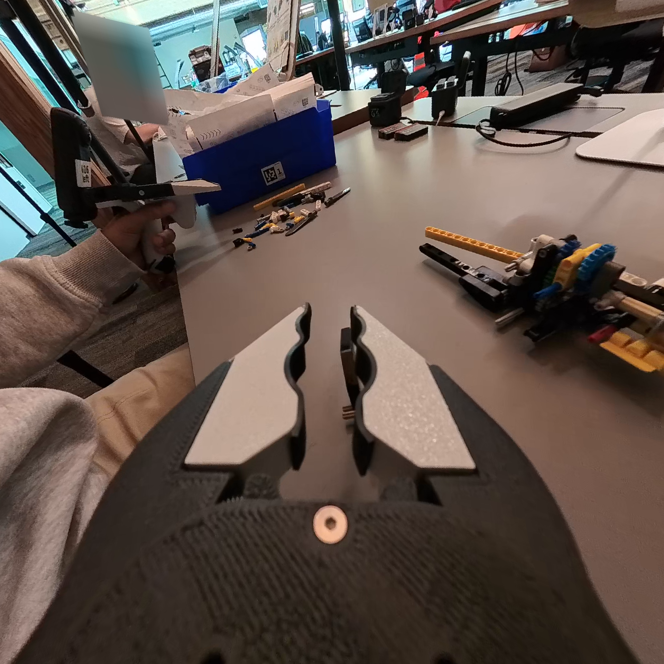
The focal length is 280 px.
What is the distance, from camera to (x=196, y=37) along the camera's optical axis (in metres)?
4.631

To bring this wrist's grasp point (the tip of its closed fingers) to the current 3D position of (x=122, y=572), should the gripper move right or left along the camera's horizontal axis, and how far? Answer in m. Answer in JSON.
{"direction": "left", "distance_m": 0.033}

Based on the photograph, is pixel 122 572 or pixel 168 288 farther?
pixel 168 288

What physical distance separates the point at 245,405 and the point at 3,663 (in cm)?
19.2

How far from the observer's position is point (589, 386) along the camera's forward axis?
6.57 inches

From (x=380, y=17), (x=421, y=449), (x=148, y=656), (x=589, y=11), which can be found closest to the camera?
(x=148, y=656)

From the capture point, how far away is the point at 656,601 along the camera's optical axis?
10.8cm

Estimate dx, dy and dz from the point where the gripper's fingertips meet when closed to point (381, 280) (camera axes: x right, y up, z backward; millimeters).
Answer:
(51, 38, -130)

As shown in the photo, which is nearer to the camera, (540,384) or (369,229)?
(540,384)

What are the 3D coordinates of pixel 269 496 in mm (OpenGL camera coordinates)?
(-13, -34, -57)

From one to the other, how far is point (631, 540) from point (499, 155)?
18.55 inches

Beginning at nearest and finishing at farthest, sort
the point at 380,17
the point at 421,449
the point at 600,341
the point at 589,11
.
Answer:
the point at 421,449 < the point at 600,341 < the point at 589,11 < the point at 380,17

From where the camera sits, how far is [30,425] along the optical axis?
179 millimetres

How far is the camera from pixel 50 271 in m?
0.337

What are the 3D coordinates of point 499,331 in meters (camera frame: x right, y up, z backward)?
(0.125, 0.001, -0.208)

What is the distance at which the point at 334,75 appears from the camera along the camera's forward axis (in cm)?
355.3

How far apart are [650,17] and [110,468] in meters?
0.622

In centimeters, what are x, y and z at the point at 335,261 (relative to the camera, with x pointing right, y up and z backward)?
(0.4, 8.3, -32.8)

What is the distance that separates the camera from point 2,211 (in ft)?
11.983

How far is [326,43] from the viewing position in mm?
3851

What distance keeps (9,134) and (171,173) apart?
19.368ft

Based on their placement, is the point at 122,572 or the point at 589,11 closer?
the point at 122,572

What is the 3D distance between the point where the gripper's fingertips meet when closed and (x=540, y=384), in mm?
141

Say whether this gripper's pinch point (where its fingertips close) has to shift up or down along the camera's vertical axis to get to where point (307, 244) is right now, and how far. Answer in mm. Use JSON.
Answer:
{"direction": "up", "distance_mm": 102}

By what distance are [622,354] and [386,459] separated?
172 millimetres

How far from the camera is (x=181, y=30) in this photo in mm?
4559

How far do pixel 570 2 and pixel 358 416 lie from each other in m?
0.498
